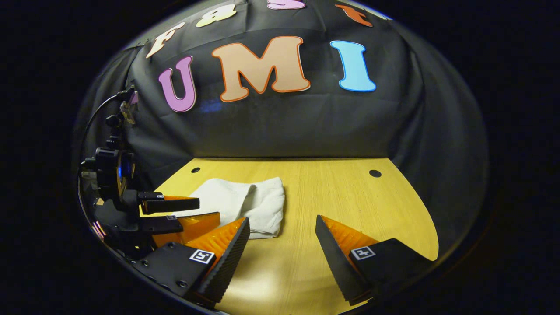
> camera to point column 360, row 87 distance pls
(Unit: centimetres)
42.8 centimetres
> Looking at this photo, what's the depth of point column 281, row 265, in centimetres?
22.5 centimetres
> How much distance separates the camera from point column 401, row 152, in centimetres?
52.5 centimetres
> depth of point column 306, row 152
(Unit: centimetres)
64.8 centimetres
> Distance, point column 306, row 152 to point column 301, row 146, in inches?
1.4 inches
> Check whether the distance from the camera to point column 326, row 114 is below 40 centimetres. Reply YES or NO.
NO
